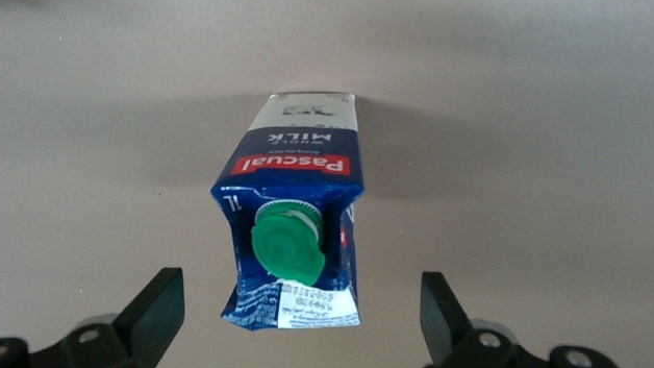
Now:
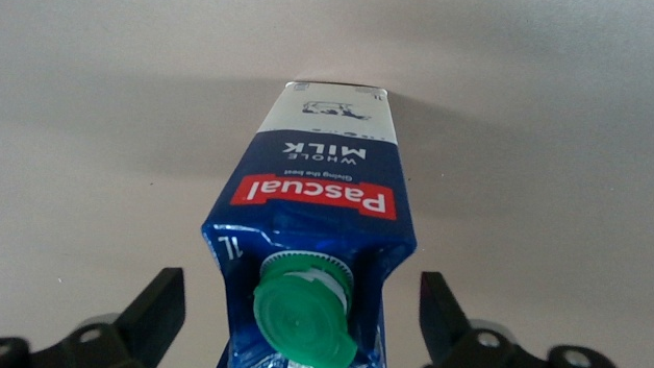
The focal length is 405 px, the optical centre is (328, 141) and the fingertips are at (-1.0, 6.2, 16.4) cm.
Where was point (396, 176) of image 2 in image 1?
[353, 149]
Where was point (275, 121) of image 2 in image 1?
[261, 122]
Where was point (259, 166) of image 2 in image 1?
[250, 150]
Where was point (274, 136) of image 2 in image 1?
[260, 131]
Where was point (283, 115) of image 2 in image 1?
[267, 117]
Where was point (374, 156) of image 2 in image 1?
[337, 138]
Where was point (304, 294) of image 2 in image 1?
[286, 225]
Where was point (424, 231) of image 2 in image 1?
[398, 214]
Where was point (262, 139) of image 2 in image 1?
[251, 134]
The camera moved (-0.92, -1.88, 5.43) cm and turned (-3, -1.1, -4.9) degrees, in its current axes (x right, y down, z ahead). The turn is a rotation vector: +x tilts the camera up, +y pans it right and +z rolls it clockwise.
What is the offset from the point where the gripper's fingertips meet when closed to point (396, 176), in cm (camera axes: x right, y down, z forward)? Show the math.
In image 1: (353, 149)
Lens distortion: small
Corrected for the turn = (353, 149) rotated by (3, 1.1, 4.9) degrees = (361, 130)
Parallax in y = 130 - 176 = -46 px
Pixels from centre = 130 - 141 = -11 px
Depth = (focal length * move down - pixels from centre * move ahead) / parallax = (405 * (-1.88) - (-11) * 5.43) / (-46) = (-761.4 - (-59.73)) / (-46) = -701.67 / (-46) = 15.3 cm
Right of the camera = (x - centre x) * depth / focal length = (396 - 328) * 15.3 / 405 = 2.6 cm
Down from the camera = (y - centre y) * depth / focal length = (176 - 141) * 15.3 / 405 = 1.3 cm
Offset = (right, down, depth) - fingertips = (2.6, 1.3, 15.3) - (-1.0, 6.2, 16.4) = (3.6, -4.9, -1.1) cm
Is that point where the fingertips would close? no
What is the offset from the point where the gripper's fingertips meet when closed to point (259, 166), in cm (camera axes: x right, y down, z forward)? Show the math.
In image 1: (250, 150)
Lens distortion: small
Corrected for the turn = (250, 150) rotated by (3, 1.1, 4.9) degrees = (258, 122)
Parallax in y = 122 - 166 = -44 px
Pixels from centre = 122 - 141 = -19 px
Depth = (focal length * move down - pixels from centre * move ahead) / parallax = (405 * (-1.88) - (-19) * 5.43) / (-44) = (-761.4 - (-103.17)) / (-44) = -658.23 / (-44) = 15.0 cm
Right of the camera = (x - centre x) * depth / focal length = (259 - 328) * 15.0 / 405 = -2.6 cm
Down from the camera = (y - centre y) * depth / focal length = (166 - 141) * 15.0 / 405 = 0.9 cm
Offset = (right, down, depth) - fingertips = (-2.6, 0.9, 15.0) - (-1.0, 6.2, 16.4) = (-1.6, -5.3, -1.4) cm
Is that point where the fingertips would close? no
